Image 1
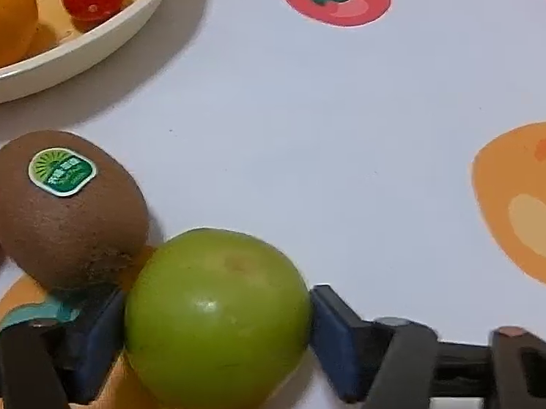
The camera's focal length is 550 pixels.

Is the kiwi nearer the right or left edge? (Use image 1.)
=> Left
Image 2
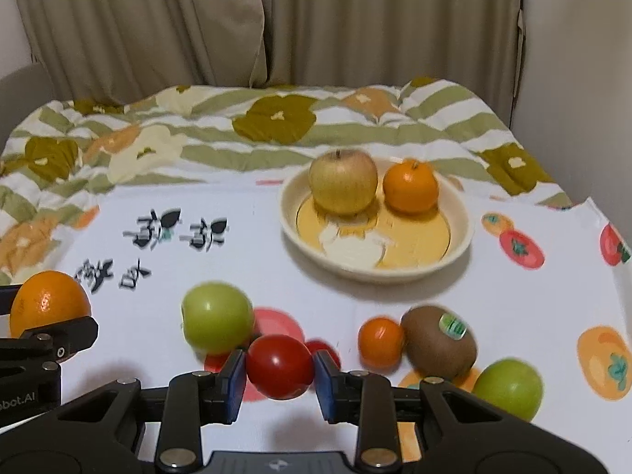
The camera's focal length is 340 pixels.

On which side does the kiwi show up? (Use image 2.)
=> Right
